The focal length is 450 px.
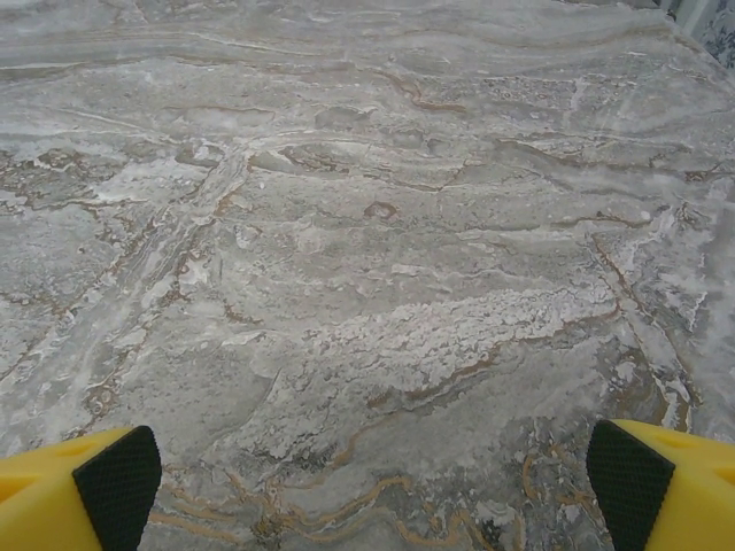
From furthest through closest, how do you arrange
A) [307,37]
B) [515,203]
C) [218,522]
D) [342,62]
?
[307,37]
[342,62]
[515,203]
[218,522]

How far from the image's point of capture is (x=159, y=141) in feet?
0.808

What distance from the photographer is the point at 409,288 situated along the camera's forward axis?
0.186 meters

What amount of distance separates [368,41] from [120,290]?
0.235 meters

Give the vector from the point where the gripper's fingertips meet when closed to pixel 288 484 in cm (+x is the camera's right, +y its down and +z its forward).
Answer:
(-2.6, 3.1, 4.8)

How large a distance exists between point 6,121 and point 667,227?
360 millimetres

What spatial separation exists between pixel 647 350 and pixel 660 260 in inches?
1.93

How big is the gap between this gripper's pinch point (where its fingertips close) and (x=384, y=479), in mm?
57

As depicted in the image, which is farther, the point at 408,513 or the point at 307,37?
the point at 307,37

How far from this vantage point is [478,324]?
175 mm

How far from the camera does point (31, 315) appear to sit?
0.180 metres

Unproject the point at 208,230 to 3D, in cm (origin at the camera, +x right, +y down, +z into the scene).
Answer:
(-7.4, -2.1, 20.7)

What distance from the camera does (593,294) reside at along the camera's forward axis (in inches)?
7.22

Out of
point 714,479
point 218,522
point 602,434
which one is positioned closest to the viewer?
point 714,479

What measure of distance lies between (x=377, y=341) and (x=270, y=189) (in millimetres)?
99

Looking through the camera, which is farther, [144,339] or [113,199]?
[113,199]

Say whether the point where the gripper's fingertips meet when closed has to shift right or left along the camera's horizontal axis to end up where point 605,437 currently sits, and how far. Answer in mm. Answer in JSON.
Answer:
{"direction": "right", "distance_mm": 46}

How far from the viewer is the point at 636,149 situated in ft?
0.783

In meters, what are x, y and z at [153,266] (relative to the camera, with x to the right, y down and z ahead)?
(-0.094, -0.004, 0.194)

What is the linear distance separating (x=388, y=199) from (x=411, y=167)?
27 millimetres

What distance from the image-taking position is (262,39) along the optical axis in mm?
315

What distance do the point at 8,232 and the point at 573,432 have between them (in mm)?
254

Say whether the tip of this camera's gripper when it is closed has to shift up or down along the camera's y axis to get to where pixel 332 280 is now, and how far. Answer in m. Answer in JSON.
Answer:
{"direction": "up", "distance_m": 0.033}

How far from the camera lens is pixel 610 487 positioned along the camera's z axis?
0.283 ft

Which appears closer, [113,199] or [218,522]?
[218,522]

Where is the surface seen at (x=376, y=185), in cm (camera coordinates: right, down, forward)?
(0.3, -4.5, 22.4)

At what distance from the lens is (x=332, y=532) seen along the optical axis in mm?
133
